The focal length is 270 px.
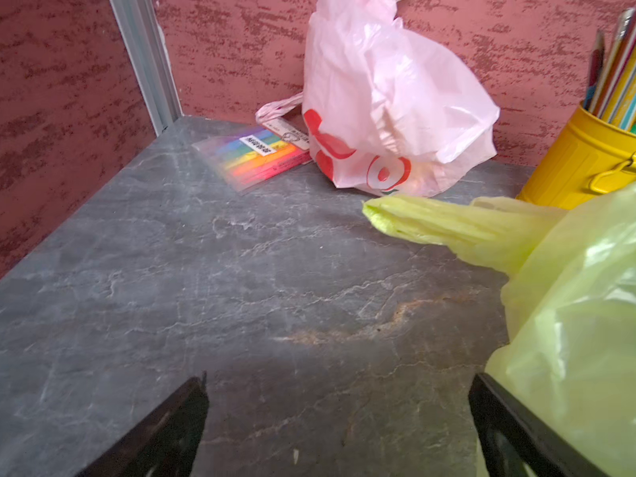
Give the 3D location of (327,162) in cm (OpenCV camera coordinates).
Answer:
(1.0, -7.1, 26.7)

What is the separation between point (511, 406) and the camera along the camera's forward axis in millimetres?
72

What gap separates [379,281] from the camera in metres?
0.234

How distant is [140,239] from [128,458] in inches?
8.75

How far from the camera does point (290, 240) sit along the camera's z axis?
0.855 feet

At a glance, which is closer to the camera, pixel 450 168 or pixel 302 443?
pixel 302 443

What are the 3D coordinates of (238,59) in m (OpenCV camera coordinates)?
(-0.109, -0.235, 0.383)

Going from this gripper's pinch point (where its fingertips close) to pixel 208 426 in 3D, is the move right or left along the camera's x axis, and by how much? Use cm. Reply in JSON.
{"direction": "left", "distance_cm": 6.9}

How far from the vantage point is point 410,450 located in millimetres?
154

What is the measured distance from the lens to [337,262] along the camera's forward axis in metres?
0.246

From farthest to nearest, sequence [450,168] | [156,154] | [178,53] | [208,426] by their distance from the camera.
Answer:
1. [178,53]
2. [156,154]
3. [450,168]
4. [208,426]

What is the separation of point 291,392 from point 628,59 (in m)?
0.354

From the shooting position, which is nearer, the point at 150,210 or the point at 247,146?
the point at 150,210

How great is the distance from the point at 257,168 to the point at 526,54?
1.205 feet

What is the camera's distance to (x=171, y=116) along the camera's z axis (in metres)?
0.426

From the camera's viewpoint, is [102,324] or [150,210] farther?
[150,210]

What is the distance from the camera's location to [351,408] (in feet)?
0.553

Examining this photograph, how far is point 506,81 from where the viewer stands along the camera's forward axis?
34.4 cm

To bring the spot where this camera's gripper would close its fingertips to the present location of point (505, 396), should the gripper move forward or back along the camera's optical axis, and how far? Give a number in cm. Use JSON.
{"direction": "back", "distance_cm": 1.9}

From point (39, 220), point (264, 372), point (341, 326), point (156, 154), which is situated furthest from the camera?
point (156, 154)

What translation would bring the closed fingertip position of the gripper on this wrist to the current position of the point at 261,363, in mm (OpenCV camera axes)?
(-45, 29, 89)

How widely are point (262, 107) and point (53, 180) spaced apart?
0.798 feet

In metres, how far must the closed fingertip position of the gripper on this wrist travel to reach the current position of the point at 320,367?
0.095

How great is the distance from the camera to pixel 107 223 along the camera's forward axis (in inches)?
10.33

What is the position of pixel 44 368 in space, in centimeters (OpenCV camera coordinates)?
(-16.7, 7.5, 17.9)

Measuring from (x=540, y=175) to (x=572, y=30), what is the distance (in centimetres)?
17.8

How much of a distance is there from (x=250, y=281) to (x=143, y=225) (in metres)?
0.120
